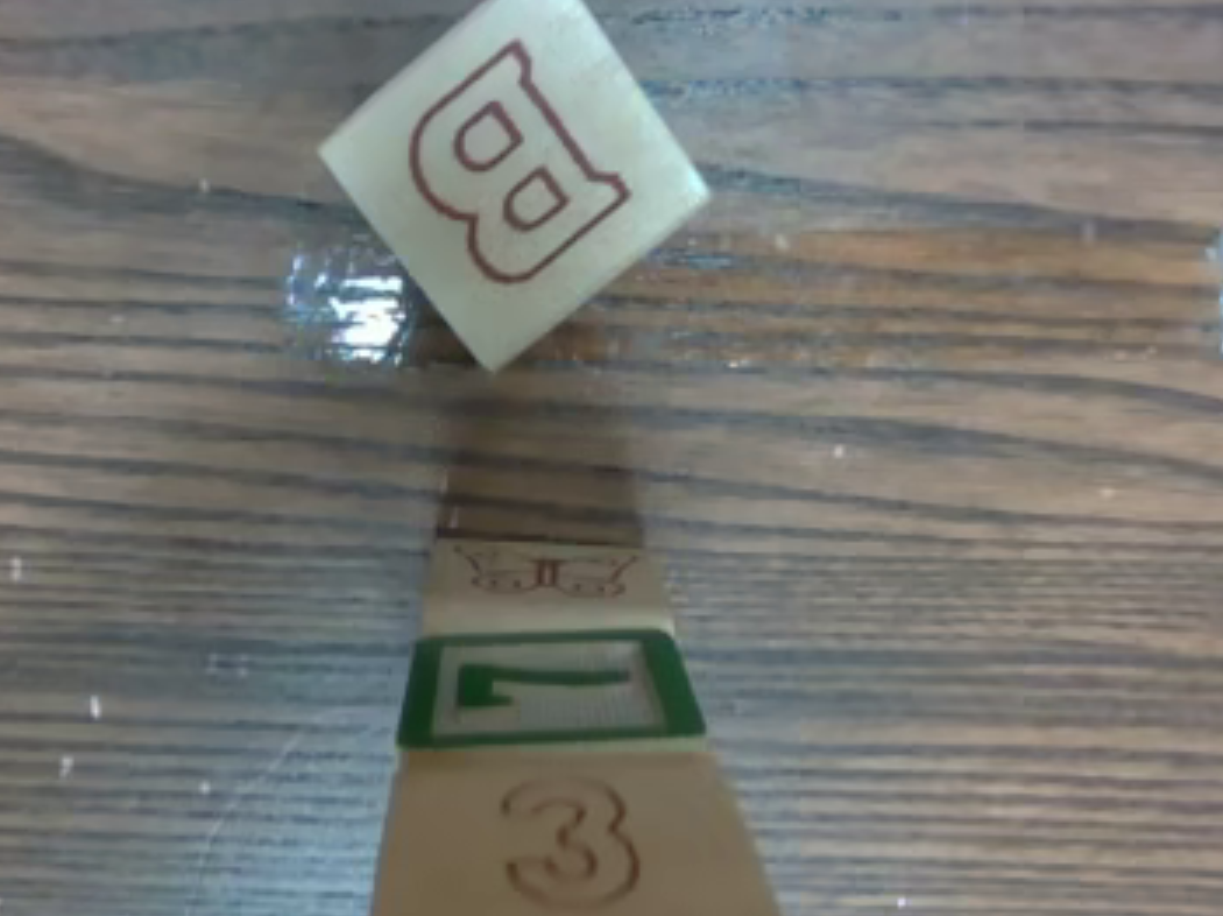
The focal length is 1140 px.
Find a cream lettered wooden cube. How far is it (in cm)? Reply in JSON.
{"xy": [511, 166], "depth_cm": 11.6}
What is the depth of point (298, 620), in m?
0.163
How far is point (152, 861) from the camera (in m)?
0.174
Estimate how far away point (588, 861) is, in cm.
8.9
